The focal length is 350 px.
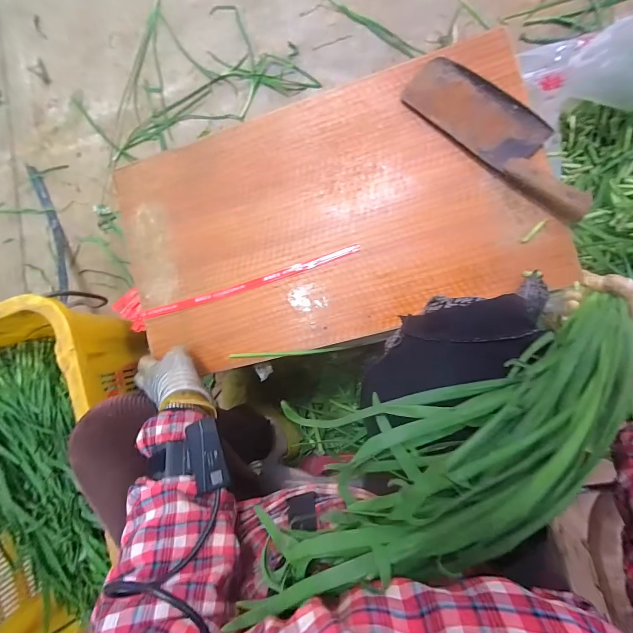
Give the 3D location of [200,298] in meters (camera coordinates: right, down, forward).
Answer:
(-0.175, -0.026, 0.520)

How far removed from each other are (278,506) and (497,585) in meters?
0.233

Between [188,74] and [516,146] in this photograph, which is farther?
[188,74]

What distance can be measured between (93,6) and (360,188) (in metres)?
1.039

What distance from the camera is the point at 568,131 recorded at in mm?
662

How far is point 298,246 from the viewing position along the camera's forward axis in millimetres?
501

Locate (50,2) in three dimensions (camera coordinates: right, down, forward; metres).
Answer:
(-0.727, -0.858, 0.942)

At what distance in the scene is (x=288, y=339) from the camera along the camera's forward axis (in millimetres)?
503

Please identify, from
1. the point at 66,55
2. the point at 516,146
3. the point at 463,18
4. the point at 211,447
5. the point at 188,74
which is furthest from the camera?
the point at 66,55

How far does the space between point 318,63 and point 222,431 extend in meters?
0.846

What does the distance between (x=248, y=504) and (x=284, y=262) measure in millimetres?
315

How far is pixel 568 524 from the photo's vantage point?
535 mm

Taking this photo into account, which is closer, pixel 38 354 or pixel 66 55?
pixel 38 354

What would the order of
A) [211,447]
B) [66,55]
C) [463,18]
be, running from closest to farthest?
1. [211,447]
2. [463,18]
3. [66,55]

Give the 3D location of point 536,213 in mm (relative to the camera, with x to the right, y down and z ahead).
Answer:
(285, -133, 446)

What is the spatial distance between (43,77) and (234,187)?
885 millimetres

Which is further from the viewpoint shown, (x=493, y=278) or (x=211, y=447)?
(x=493, y=278)

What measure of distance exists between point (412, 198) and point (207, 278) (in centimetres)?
31.8

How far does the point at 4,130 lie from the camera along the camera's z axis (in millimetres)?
955

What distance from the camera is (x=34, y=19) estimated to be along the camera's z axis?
0.947 m

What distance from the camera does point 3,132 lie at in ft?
3.137

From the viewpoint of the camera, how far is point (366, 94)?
48.9 centimetres

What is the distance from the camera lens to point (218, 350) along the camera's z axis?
51.2 cm
